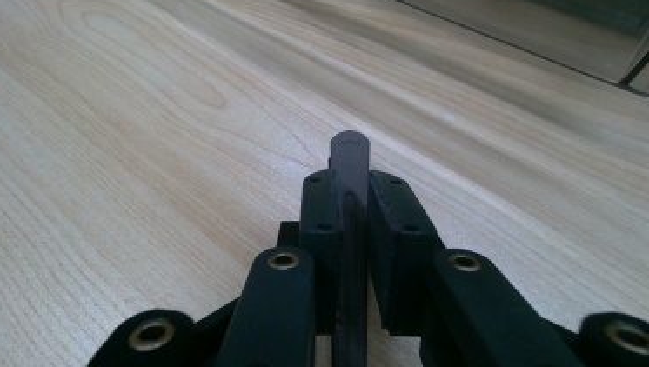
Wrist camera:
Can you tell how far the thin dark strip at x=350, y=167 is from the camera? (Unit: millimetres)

98 millimetres

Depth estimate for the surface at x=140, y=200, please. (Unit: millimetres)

127 millimetres

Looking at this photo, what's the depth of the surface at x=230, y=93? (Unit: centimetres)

15.3 centimetres

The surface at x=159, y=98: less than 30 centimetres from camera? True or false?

True

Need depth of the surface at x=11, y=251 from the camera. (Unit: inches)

4.7 inches

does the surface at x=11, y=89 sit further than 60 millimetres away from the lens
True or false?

True

